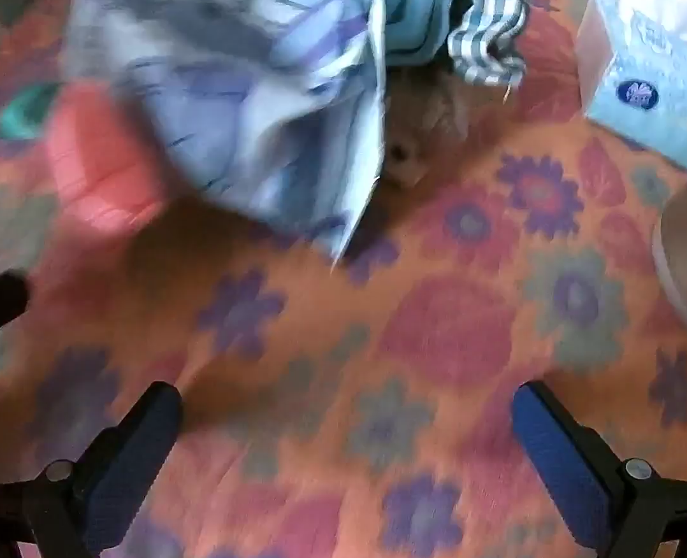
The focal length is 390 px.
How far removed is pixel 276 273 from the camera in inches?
4.94

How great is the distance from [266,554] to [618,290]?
140 millimetres

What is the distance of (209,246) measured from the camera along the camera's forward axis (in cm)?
13.2

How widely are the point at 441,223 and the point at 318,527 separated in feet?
0.338

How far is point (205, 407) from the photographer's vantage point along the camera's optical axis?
4.19 inches

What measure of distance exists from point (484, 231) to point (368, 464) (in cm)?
8.4

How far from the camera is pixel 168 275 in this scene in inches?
5.03

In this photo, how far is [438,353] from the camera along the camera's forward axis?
0.362 feet

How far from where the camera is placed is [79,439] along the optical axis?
0.333 ft

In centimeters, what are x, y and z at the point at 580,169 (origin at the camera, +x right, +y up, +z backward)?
(10.0, 4.6, -13.9)

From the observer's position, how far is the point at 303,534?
0.291 ft

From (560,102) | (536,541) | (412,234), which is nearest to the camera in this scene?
(536,541)

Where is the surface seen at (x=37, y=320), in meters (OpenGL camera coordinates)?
(-0.123, -0.017, -0.123)

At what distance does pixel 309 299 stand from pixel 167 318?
0.157ft

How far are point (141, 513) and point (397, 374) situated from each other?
8.9 centimetres

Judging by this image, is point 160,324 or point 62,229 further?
point 62,229

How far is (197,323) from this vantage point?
0.390 ft

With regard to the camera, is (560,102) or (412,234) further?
(560,102)

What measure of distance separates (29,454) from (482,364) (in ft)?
0.523

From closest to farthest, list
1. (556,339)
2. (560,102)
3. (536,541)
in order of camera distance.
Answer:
(536,541) < (556,339) < (560,102)

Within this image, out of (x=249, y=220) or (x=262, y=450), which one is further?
(x=249, y=220)

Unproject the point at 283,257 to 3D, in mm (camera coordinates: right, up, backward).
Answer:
(-20, 7, -128)

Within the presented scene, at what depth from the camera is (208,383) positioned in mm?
110
